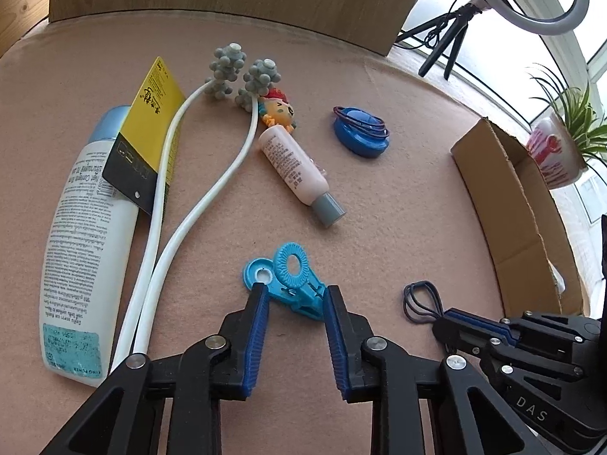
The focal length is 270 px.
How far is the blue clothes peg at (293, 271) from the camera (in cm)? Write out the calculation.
Real size: about 2.8 cm
Opposite edges: (280, 300), (304, 250)
Apparent size = sqrt((304 - 280)^2 + (300 - 250)^2) = 55 px
Depth = focal length * real size / apparent size = 270 * 2.8 / 55 = 13.7 cm
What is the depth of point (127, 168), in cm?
10.4
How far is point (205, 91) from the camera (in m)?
0.17
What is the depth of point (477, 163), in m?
0.24
